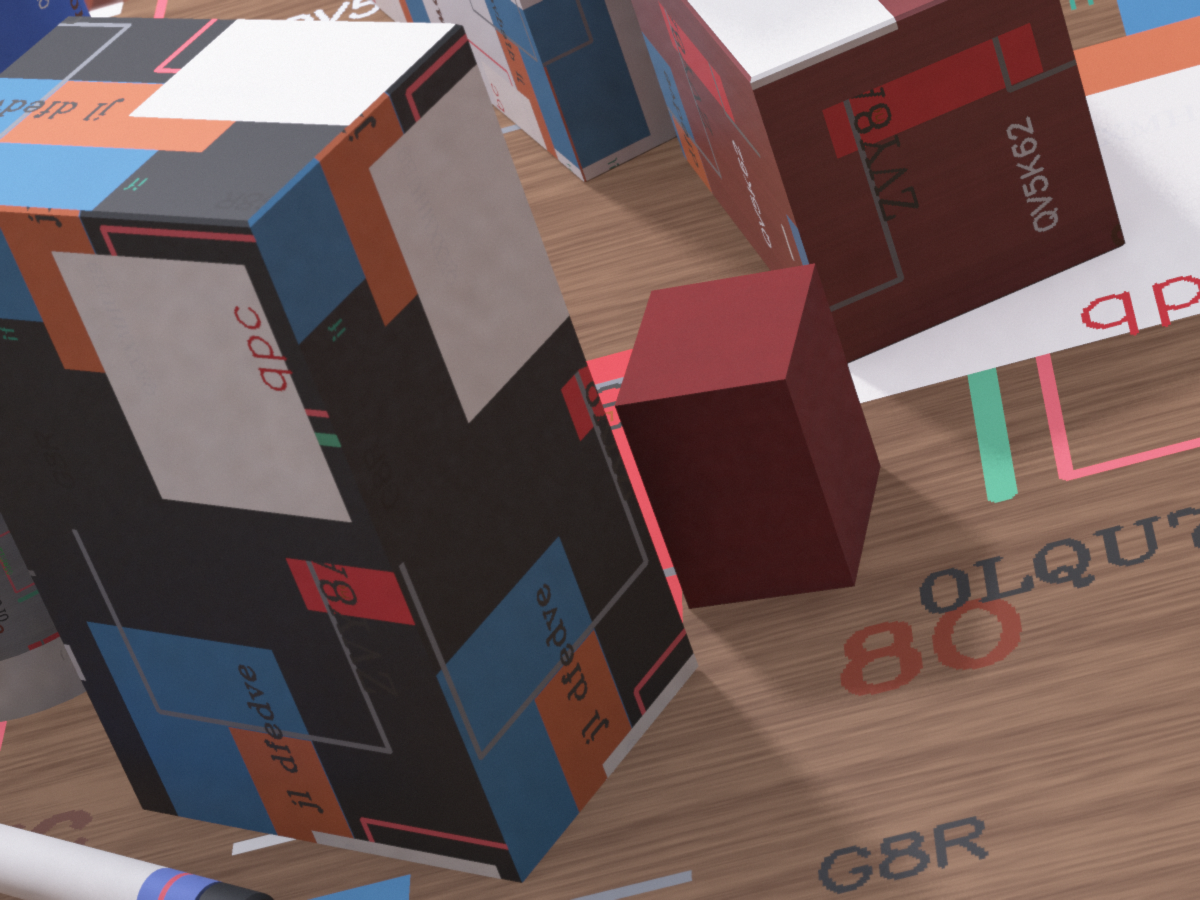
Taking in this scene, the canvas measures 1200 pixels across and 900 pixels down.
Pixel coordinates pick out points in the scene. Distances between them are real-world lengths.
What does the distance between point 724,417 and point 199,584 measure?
4.23 inches

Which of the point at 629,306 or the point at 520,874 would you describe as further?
the point at 629,306

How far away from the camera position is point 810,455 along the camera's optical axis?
719 mm

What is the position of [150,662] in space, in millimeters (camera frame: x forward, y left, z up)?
(711, 86, -41)

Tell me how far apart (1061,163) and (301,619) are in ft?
0.707

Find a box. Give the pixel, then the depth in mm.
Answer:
(315, 440), 639 mm

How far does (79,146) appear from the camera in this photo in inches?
25.93

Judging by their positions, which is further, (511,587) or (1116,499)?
(1116,499)

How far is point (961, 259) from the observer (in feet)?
2.624

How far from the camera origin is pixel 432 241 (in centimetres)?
65.1

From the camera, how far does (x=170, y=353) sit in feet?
2.122

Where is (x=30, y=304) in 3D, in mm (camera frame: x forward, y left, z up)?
(660, 101, 26)

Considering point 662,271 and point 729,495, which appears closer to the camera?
point 729,495

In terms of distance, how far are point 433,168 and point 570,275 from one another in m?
0.226

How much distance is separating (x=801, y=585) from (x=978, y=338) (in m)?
0.088

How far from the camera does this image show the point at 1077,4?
910 millimetres

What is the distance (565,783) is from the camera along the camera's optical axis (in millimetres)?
696

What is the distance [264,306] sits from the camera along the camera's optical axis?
624 mm
